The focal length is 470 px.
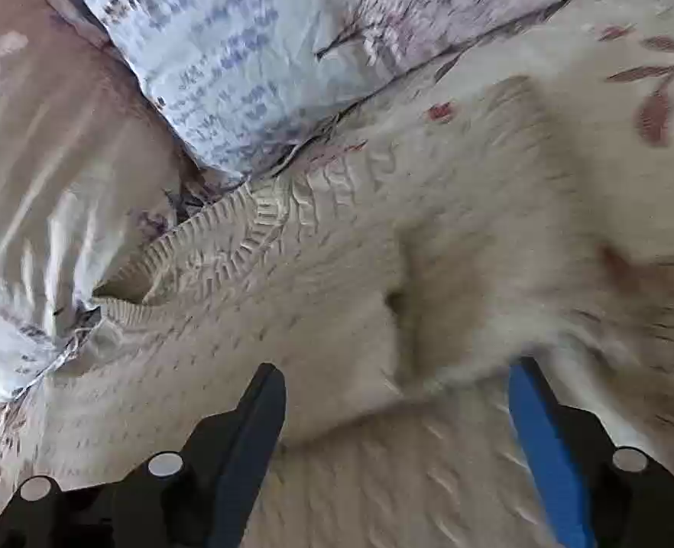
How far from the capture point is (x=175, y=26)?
0.927ft

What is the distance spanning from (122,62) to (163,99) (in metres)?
0.064

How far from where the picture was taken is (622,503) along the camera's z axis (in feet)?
0.208

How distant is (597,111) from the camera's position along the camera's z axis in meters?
0.194

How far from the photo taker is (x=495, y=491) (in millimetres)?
135

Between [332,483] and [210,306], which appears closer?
[332,483]

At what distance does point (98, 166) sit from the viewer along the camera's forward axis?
1.156ft

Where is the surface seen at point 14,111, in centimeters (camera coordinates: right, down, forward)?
(-27.9, -13.1, 31.6)

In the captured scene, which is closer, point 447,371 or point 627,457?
point 627,457

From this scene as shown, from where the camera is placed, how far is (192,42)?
0.289m

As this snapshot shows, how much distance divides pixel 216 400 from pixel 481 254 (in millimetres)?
164

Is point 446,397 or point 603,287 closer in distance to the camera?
point 603,287

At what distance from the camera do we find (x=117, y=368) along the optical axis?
1.182 feet

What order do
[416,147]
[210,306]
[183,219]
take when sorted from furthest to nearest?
1. [183,219]
2. [210,306]
3. [416,147]

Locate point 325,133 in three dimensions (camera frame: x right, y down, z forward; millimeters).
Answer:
(-10, -107, 351)

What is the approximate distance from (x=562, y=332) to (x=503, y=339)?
22 mm

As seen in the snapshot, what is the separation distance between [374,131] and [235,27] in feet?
0.388

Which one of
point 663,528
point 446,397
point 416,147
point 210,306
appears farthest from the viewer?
point 210,306

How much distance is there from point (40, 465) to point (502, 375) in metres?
0.471

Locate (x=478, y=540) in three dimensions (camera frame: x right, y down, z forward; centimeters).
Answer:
(4.2, 8.6, 12.9)

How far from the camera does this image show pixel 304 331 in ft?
0.774

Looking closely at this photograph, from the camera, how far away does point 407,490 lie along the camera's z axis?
0.509 feet

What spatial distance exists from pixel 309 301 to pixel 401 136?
4.47 inches
